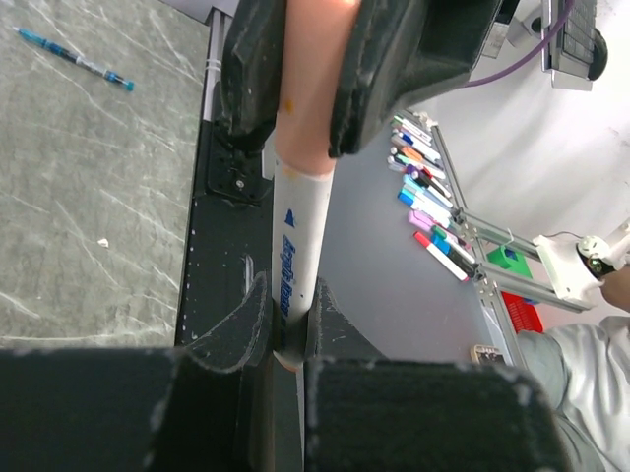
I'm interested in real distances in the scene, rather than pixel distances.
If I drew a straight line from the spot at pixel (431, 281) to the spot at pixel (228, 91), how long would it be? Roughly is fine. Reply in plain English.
~592 millimeters
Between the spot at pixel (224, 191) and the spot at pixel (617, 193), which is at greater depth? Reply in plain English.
The more distant is the spot at pixel (617, 193).
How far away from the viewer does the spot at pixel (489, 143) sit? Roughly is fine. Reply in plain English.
I'd estimate 1106 millimeters.
